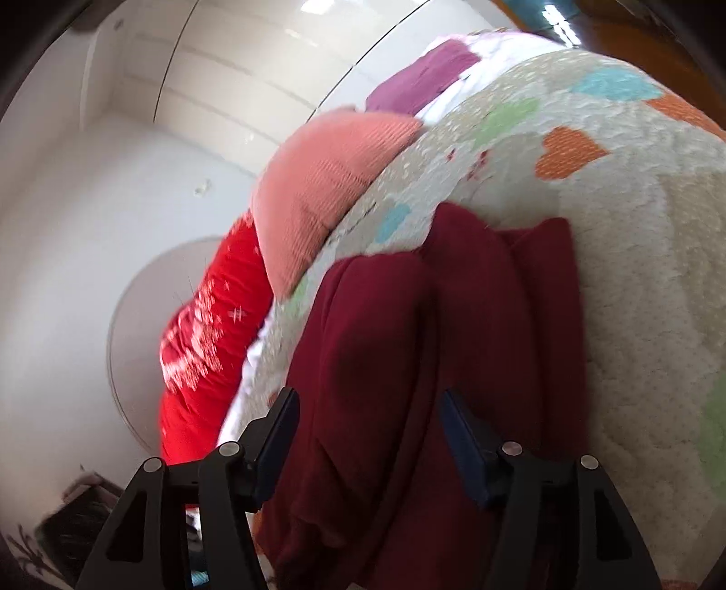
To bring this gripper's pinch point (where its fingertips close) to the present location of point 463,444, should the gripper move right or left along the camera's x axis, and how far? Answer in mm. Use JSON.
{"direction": "right", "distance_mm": 32}

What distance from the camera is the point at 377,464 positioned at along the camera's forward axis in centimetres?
12.5

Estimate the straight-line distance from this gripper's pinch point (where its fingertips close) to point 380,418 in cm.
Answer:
1.2

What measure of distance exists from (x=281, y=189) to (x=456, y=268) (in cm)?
42.6

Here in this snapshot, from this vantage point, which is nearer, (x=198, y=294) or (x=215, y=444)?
(x=215, y=444)

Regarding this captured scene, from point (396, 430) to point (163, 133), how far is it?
276.6 cm

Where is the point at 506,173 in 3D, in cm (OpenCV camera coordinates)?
(11.3, -11.9, 18.1)

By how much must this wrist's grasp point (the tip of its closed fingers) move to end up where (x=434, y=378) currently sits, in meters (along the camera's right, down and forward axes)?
(0.034, -0.008, 0.009)

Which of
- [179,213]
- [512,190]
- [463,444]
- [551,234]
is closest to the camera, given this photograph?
[463,444]

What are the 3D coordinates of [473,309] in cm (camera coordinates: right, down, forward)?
(5.6, -0.6, 13.7)

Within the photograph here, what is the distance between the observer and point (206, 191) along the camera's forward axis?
1.73m

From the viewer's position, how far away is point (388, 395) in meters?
0.13

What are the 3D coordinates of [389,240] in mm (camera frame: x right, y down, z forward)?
(28, -92, 307)

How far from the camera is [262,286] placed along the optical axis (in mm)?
678

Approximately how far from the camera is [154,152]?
1446mm

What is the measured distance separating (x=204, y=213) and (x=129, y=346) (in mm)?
1074

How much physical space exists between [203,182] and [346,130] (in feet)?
6.44

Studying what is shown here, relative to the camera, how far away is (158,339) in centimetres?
127.9

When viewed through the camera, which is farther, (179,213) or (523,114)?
(179,213)

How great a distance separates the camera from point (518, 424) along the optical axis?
0.10 meters

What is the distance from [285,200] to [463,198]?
35.0 centimetres

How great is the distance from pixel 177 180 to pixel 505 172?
2279 millimetres

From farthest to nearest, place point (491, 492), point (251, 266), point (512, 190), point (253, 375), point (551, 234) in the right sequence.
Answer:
point (251, 266), point (253, 375), point (512, 190), point (551, 234), point (491, 492)

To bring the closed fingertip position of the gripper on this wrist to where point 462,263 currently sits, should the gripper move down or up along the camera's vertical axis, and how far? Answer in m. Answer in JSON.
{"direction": "up", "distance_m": 0.071}

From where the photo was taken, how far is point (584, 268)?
0.11 metres

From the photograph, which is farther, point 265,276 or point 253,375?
point 265,276

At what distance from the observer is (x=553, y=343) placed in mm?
108
